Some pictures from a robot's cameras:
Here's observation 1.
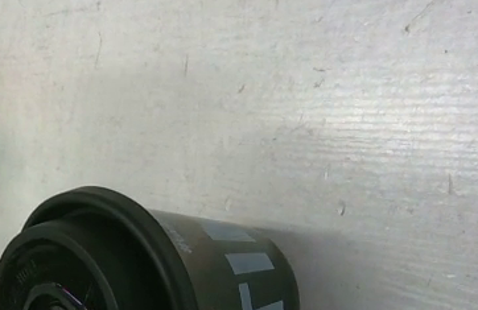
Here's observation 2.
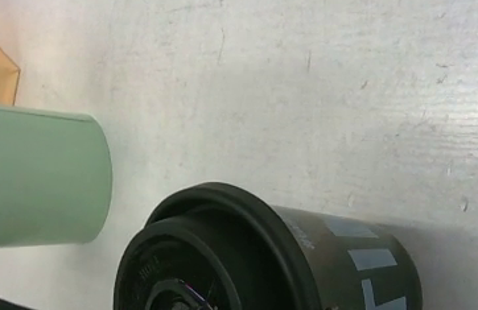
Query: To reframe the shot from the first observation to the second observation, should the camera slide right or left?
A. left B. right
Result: A. left
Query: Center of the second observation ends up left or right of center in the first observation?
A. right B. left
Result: B. left
